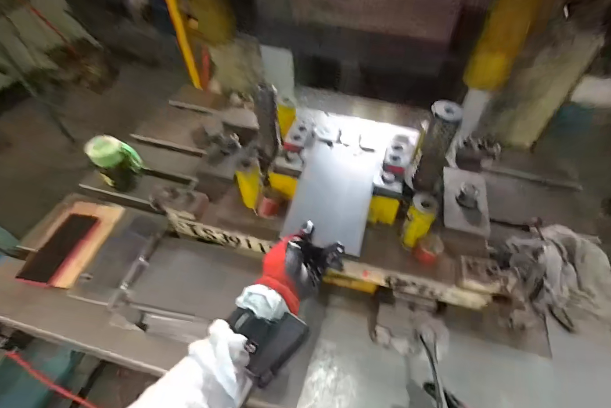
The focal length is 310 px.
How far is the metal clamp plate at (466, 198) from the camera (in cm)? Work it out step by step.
Opposite edges: (466, 170), (466, 232)
True size: about 11.8 cm
Apparent size = 232 - 170 = 62 px
Distance = focal length * true size / apparent size = 310 * 11.8 / 62 = 59.0 cm
